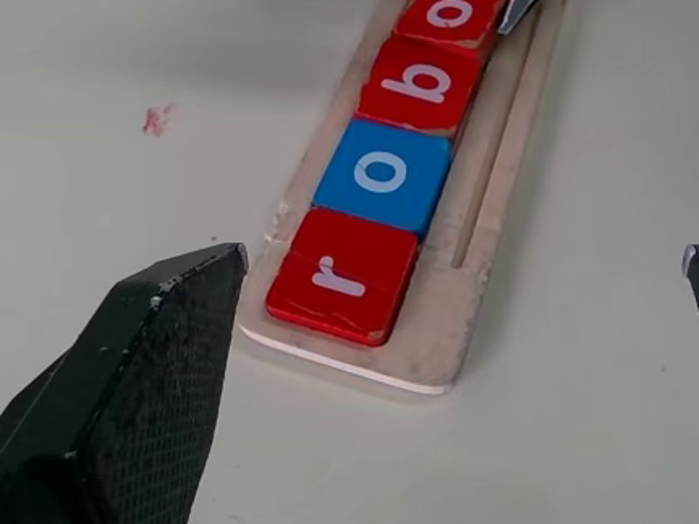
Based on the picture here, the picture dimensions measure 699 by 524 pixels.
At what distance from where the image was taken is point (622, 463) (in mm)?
142

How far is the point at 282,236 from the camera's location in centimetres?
17.4

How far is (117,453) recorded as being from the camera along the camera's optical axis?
6.6 centimetres

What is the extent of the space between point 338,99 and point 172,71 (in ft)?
0.187

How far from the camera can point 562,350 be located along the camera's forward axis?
0.515 feet

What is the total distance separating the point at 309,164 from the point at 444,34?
0.196ft

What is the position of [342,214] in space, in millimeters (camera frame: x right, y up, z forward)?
(-2, 13, 169)

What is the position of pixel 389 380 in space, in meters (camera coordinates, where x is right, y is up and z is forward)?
(0.010, -0.029, 0.157)

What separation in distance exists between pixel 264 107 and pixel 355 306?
7.8 centimetres

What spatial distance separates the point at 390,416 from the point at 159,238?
3.16 inches

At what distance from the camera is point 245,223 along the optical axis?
0.182m

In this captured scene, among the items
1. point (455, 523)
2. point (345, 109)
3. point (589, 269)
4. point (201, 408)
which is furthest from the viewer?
point (345, 109)

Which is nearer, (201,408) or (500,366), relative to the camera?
(201,408)

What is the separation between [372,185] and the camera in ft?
0.566

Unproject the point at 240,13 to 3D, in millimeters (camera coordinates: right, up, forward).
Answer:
(-37, 85, 217)

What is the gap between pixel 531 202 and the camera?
0.176 m

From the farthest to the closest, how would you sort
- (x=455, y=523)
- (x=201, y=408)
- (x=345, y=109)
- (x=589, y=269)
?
(x=345, y=109) > (x=589, y=269) > (x=455, y=523) > (x=201, y=408)

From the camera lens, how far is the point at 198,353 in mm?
85

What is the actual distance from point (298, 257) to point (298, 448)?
0.046 meters

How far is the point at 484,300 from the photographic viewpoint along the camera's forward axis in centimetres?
16.5

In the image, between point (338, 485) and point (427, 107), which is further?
point (427, 107)

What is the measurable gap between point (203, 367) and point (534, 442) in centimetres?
9.2

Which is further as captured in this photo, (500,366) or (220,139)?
(220,139)
